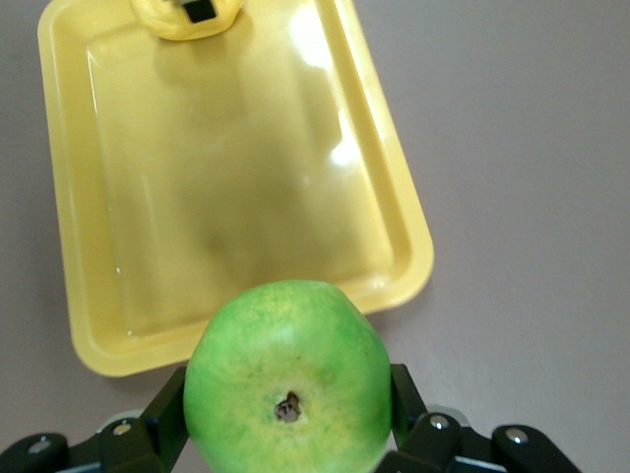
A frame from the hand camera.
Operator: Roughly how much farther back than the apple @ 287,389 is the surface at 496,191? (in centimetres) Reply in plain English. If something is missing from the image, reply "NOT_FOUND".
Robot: Relative to the apple @ 287,389, the surface at 496,191 is further back by 17 centimeters.
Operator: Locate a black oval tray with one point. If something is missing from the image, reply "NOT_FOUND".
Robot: NOT_FOUND
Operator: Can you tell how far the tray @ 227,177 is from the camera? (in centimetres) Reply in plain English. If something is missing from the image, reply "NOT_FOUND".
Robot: Relative to the camera, the tray @ 227,177 sits at a depth of 31 centimeters.
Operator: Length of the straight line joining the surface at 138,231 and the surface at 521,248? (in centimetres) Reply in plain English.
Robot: In the real scene, the surface at 138,231 and the surface at 521,248 are separated by 30 centimeters, point to point.
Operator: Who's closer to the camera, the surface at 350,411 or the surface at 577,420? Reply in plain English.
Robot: Between the surface at 350,411 and the surface at 577,420, the lens is nearest to the surface at 350,411.
